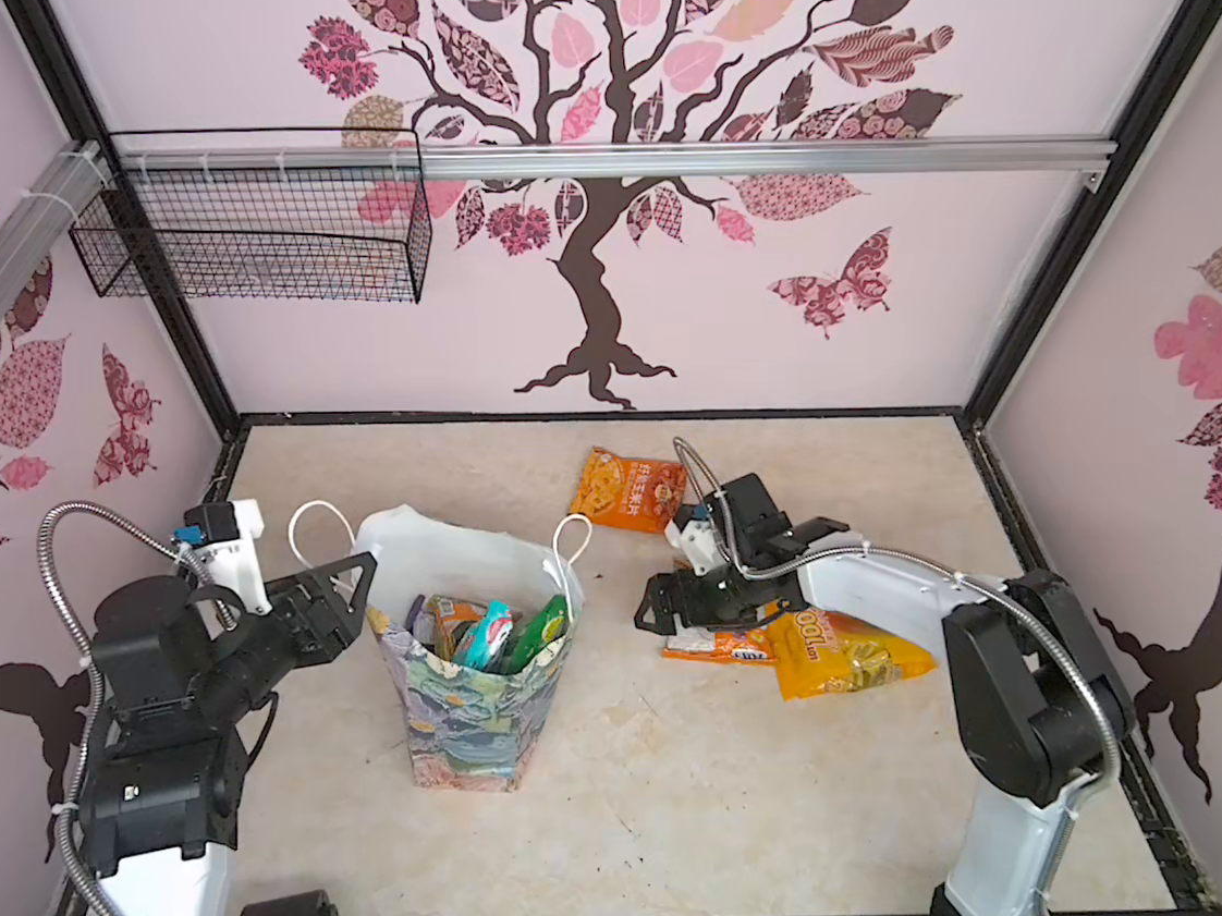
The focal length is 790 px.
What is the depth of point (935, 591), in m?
0.572
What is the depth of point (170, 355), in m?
1.109
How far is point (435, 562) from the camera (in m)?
0.861
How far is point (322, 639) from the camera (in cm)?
59.3
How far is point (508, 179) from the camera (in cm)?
98.5
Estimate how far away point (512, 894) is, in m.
0.807
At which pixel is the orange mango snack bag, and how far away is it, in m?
(453, 617), 0.899 m
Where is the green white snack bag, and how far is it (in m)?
(550, 622), 0.773 m
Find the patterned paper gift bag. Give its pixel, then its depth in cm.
(474, 637), 73.3 cm
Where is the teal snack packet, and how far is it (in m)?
(491, 644), 0.743 m
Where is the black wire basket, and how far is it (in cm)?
(216, 239), 122.6 cm
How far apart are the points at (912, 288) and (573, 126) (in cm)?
54.7
